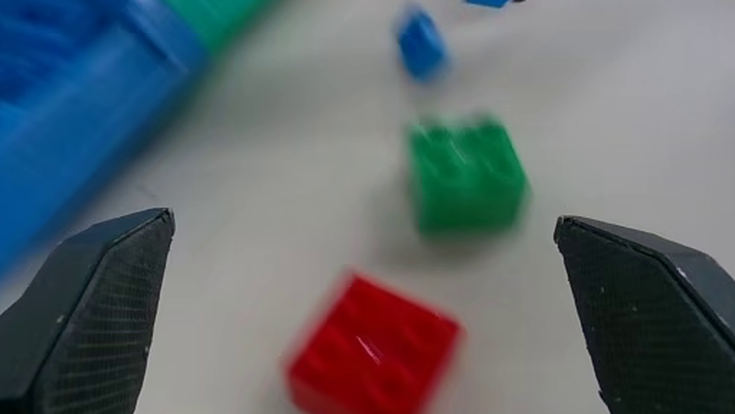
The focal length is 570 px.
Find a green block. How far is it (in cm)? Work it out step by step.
Location: (466, 169)
Opposite edges: (411, 182), (523, 171)
Size in pixels = √((523 − 411)² + (182 − 171)²) = 113 px
Real size ≈ 3.4 cm
Depth = focal length × real size ÷ size in pixels = 570 × 3.4 ÷ 113 = 17.2 cm
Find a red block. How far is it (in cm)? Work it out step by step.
Location: (371, 367)
Opposite edges: (311, 335), (430, 395)
Size in pixels = √((430 − 311)² + (395 − 335)²) = 133 px
Real size ≈ 3.0 cm
Depth = focal length × real size ÷ size in pixels = 570 × 3.0 ÷ 133 = 12.9 cm
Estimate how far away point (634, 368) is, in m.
0.078
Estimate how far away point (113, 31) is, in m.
0.194
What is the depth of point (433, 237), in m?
0.183
